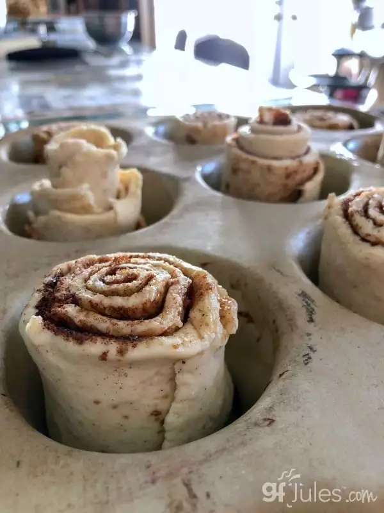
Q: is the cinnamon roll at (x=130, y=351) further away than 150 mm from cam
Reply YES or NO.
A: YES.
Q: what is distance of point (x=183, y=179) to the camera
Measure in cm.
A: 27.7 cm.
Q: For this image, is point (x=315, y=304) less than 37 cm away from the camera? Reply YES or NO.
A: YES.
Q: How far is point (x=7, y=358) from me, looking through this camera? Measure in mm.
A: 208 mm.
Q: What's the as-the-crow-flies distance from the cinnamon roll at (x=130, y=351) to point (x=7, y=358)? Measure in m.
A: 0.040 m.
